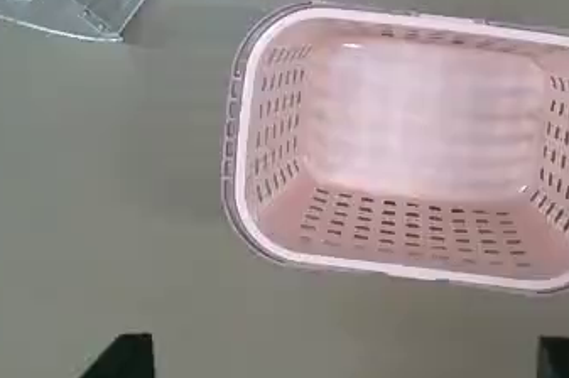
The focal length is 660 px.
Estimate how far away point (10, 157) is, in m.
0.667
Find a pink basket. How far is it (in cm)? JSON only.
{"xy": [412, 145], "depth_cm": 65.2}
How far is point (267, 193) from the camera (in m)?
0.548
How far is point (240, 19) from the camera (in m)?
0.642
